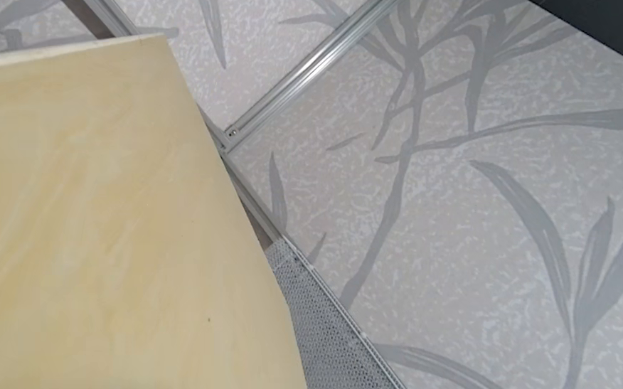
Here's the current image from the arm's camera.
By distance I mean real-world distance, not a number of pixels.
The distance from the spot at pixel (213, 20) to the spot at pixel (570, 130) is 0.577 m.
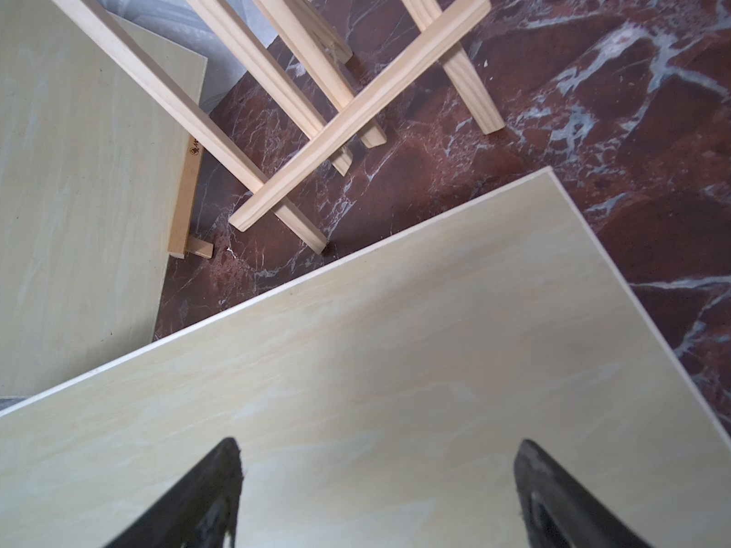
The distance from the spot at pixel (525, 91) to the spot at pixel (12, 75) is 0.539 m.
